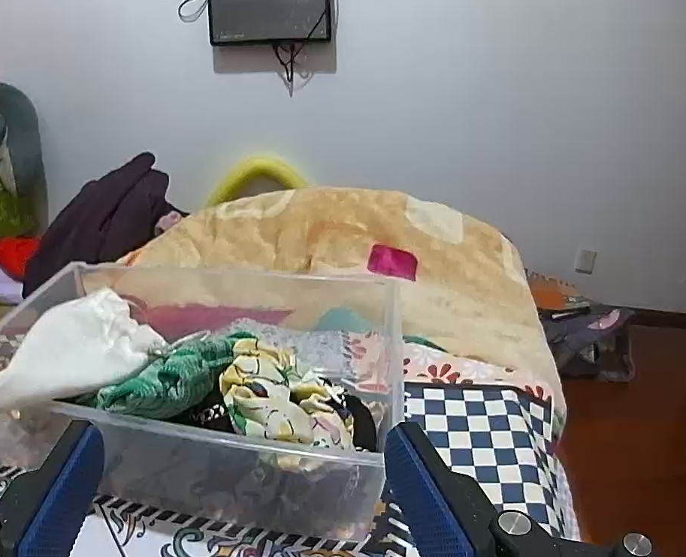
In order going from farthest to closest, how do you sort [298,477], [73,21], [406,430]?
[73,21], [298,477], [406,430]

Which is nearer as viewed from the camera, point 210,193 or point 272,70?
point 272,70

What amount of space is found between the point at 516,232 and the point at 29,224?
191.0 centimetres

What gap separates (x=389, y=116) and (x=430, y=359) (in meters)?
1.256

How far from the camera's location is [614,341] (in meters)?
1.391

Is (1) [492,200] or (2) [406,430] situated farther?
(1) [492,200]

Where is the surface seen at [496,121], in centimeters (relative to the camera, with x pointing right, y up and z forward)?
(55.1, 53.9, 149.8)

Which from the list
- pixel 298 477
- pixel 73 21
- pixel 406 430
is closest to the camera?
pixel 406 430

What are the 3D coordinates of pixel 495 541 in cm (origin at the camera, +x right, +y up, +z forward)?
(3.1, -4.8, 7.4)

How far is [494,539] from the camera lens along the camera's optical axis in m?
0.075

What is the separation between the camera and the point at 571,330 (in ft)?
4.429

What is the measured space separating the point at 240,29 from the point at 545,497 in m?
1.484

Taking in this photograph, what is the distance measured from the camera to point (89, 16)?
1.333 meters

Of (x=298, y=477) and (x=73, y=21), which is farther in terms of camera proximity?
(x=73, y=21)

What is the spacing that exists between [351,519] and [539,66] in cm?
163.4

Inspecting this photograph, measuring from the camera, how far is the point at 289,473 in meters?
0.186

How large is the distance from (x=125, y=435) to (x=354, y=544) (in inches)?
5.05

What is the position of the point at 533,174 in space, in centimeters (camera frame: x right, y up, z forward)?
(70.8, 37.9, 157.0)

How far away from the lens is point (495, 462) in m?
0.265

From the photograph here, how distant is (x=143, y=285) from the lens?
330mm

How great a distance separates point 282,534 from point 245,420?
0.076m

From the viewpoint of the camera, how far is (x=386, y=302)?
317 mm

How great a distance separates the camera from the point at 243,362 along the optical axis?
21.7 centimetres
